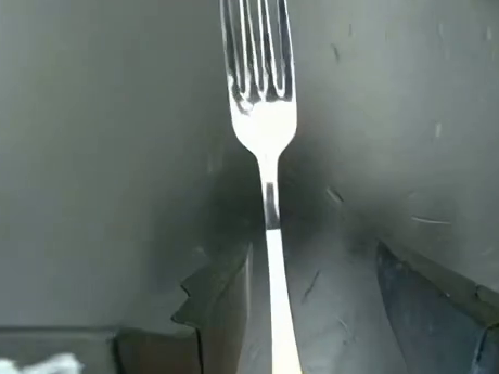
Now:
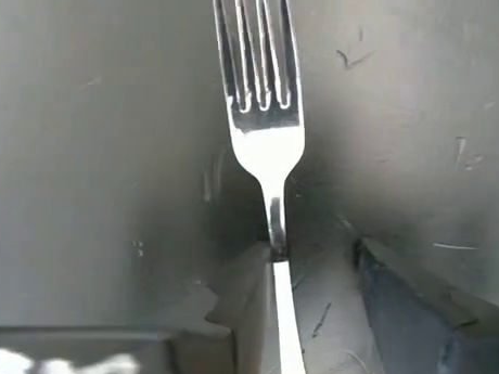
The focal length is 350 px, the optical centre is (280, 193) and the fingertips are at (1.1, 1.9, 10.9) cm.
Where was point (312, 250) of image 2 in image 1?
[303, 223]
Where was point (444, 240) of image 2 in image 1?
[420, 214]
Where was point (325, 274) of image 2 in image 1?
[315, 245]
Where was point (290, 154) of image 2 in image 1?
[284, 129]
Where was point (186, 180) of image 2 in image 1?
[189, 164]
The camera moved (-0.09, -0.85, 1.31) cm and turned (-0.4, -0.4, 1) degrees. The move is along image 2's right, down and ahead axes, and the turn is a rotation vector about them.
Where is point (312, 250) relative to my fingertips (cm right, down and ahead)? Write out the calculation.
Same point in image 1: (303, 223)
Lens distortion: small
Corrected for the turn = (303, 223) rotated by (0.4, 0.4, -1) degrees = (306, 220)
Shift in y = 220 - 250 = -30 px
Pixels from centre = 220 - 193 = 27 px
Depth = (focal length * move down - pixels from centre * move ahead) / shift = (350 * (-0.85) - 27 * 1.31) / (-30) = (-297.5 - 35.37) / (-30) = -332.87 / (-30) = 11.1 cm
Right of the camera = (x - centre x) * depth / focal length = (312 - 280) * 11.1 / 350 = 1.0 cm
Down from the camera = (y - centre y) * depth / focal length = (250 - 193) * 11.1 / 350 = 1.8 cm
Offset = (right, down, depth) - fingertips = (1.0, 1.8, 11.1) - (1.1, 1.9, 10.9) = (-0.1, -0.1, 0.2) cm
Is that point where the fingertips would close? yes
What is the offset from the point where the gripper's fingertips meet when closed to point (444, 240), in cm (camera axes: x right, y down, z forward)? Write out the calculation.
Same point in image 1: (420, 214)
Lens distortion: small
Corrected for the turn = (420, 214) rotated by (0.4, 0.4, -1) degrees = (423, 209)
Shift in y = 209 - 240 = -31 px
Pixels from centre = 209 - 193 = 16 px
Depth = (focal length * move down - pixels from centre * move ahead) / shift = (350 * (-0.85) - 16 * 1.31) / (-31) = (-297.5 - 20.96) / (-31) = -318.46 / (-31) = 10.3 cm
Right of the camera = (x - centre x) * depth / focal length = (444 - 280) * 10.3 / 350 = 4.8 cm
Down from the camera = (y - centre y) * depth / focal length = (240 - 193) * 10.3 / 350 = 1.4 cm
Offset = (right, down, depth) - fingertips = (4.8, 1.4, 10.3) - (1.1, 1.9, 10.9) = (3.7, -0.5, -0.6) cm
Is that point where the fingertips would close? maybe
